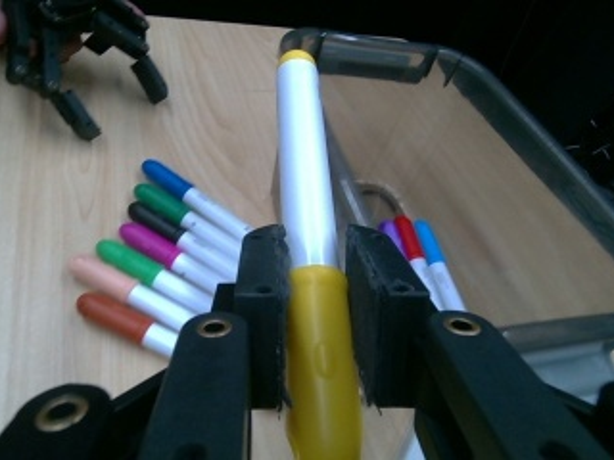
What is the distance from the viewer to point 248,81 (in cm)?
45.8

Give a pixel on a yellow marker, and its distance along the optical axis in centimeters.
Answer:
(309, 288), 9.4 centimeters

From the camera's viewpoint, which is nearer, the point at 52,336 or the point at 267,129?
the point at 52,336

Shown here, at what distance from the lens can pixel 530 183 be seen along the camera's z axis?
0.285 m

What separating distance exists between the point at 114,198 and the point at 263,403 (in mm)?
275

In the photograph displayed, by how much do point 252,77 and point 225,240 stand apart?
247 mm

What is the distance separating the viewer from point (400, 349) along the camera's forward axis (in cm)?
7.5

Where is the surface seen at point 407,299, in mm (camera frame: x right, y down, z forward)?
(17, 12, 73)

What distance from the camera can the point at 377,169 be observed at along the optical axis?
39.2cm

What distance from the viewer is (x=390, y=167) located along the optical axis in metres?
0.389

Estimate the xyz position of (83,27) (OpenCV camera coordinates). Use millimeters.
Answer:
(-186, -169, 334)

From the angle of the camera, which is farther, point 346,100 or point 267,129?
point 267,129

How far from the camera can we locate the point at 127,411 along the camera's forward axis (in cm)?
6.0

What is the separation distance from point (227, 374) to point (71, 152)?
330mm

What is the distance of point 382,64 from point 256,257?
269mm

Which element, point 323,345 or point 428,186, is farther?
point 428,186

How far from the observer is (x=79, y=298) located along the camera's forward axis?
0.776 ft

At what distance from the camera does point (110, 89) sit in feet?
1.265
